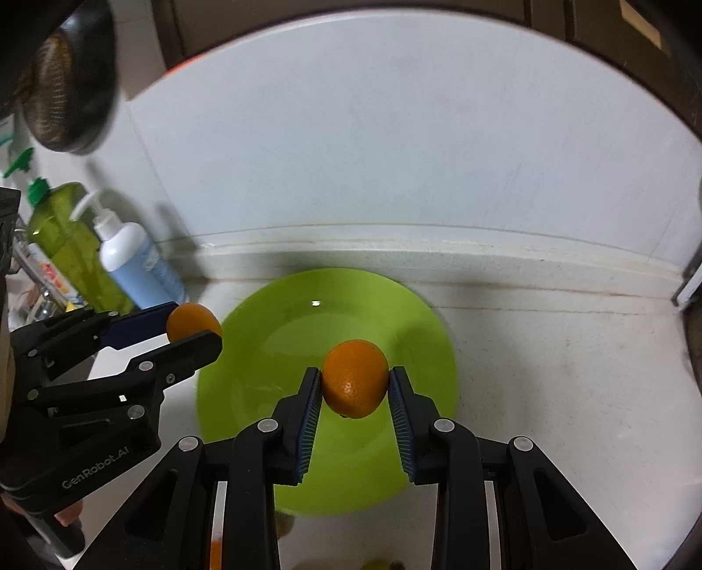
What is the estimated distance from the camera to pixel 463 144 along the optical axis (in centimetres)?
16.6

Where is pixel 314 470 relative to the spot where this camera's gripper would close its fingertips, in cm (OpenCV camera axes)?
(-3.0, 8.5, 3.8)

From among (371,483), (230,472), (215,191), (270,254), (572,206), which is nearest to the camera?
(230,472)

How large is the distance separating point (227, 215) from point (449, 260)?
228 millimetres

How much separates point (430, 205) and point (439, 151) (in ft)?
0.17

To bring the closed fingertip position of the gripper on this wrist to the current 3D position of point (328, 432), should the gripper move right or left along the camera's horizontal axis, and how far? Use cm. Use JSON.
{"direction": "left", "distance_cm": 2.1}

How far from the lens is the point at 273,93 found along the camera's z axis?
0.15 metres

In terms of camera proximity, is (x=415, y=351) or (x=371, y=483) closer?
(x=371, y=483)

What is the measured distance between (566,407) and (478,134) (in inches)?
9.35

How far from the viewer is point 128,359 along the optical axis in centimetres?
25.3

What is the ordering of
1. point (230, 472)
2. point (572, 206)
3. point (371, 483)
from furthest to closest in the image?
1. point (572, 206)
2. point (371, 483)
3. point (230, 472)

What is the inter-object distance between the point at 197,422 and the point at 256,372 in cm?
8.0

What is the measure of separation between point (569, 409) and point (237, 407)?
0.29 metres

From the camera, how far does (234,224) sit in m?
0.26

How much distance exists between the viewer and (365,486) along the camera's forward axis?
15.1 cm

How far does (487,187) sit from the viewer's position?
7.49 inches

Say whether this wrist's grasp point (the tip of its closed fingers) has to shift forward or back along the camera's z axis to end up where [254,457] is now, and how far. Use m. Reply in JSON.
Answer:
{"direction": "back", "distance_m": 0.068}

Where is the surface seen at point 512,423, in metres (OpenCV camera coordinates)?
(0.127, 0.098, 0.175)

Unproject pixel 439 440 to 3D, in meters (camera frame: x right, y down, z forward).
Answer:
(0.025, 0.041, 0.069)

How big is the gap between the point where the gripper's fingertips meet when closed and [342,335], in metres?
0.11

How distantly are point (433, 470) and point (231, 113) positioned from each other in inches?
9.88

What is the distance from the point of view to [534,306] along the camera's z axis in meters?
0.24

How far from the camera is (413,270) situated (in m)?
0.26

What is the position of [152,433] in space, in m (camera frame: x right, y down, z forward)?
(-0.068, 0.044, 0.064)

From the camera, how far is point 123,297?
23.8 cm

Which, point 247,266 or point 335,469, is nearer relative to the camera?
point 335,469
